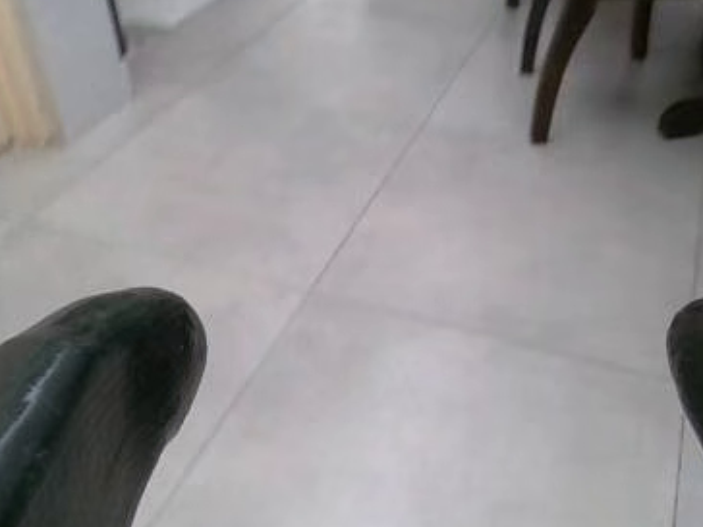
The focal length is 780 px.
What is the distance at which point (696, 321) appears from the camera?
0.324ft

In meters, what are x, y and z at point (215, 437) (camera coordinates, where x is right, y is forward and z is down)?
(-0.168, 0.977, 0.215)

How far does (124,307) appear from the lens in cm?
8.8

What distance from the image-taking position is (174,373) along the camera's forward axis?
99 mm

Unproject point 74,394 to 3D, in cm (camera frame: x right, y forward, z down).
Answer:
(-2.5, 7.1, 1.2)

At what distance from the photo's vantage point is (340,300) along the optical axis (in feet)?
3.805

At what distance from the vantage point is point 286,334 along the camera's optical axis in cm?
110.7

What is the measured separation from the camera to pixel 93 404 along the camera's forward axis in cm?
7.5

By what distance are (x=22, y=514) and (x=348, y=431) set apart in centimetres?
93.4

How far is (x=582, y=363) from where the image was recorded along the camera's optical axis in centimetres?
104.5

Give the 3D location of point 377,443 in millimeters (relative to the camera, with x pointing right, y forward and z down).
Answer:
(32, 962, 219)

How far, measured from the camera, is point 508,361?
1.053 metres

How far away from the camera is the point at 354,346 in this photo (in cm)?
108.6

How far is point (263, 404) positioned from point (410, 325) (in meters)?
0.240
